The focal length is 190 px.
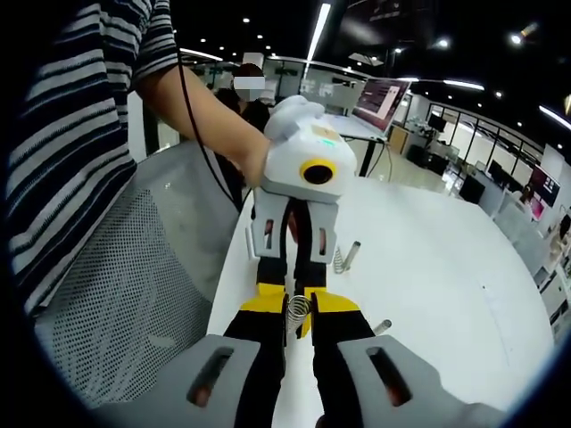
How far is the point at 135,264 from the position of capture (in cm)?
14.8

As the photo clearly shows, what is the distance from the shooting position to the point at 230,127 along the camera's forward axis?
0.202 metres

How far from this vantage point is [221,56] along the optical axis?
4.098m

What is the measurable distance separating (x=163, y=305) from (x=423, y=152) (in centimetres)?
543.1

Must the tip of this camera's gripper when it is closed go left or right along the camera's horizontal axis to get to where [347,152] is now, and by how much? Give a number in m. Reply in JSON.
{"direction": "right", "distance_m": 0.036}

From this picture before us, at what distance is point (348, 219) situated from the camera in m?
0.422

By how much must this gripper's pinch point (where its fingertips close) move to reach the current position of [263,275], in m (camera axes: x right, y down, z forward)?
(-0.027, -0.011, 0.018)

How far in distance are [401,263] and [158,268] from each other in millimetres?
408

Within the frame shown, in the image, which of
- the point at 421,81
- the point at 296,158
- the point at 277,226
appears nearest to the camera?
the point at 296,158

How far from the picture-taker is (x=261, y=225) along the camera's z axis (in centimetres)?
15.8

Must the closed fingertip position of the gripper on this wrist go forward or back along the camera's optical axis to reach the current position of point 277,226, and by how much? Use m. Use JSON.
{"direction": "forward", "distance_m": 0.037}

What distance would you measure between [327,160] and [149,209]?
220 mm

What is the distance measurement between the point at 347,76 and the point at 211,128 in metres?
6.101

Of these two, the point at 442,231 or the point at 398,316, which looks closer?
the point at 398,316

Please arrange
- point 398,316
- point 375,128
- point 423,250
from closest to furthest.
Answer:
point 398,316 → point 423,250 → point 375,128

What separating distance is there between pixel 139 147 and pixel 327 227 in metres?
2.275

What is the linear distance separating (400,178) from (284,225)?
3489 millimetres

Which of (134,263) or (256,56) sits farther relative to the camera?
(256,56)

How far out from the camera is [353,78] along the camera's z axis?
4457 millimetres

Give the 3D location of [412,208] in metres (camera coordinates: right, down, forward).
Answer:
(0.388, -0.012, 0.526)

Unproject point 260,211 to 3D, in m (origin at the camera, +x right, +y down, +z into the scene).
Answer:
(-0.028, 0.000, 0.162)

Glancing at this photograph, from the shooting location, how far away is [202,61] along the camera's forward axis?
3.953 meters

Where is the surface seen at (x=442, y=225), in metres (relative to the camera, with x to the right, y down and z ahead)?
(0.488, 0.043, 0.472)

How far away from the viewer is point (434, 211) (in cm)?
53.8

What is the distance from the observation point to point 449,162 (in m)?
3.796

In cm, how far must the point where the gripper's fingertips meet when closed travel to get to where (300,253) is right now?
5.4

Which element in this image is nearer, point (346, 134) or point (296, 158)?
point (296, 158)
